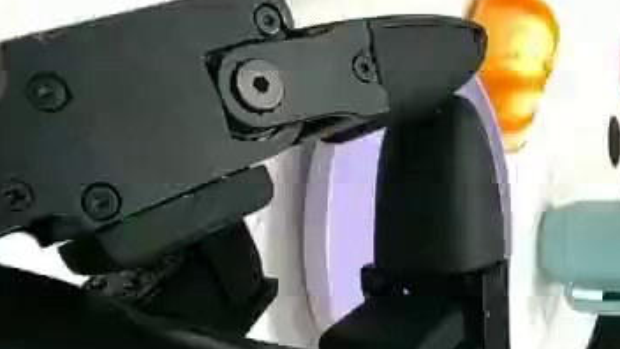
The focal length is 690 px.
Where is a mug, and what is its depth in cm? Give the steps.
Position in the image: (599, 247)
Endpoints: (605, 201), (612, 314)
Size in the image = √((612 − 605)² + (314 − 201)²) = 113 px
Real size ≈ 8.9 cm
Distance from the camera = focal length × real size / size in the image = 690 × 8.9 / 113 = 54.3 cm
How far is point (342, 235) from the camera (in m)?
0.318
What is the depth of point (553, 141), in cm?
59.1
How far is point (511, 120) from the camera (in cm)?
44.1
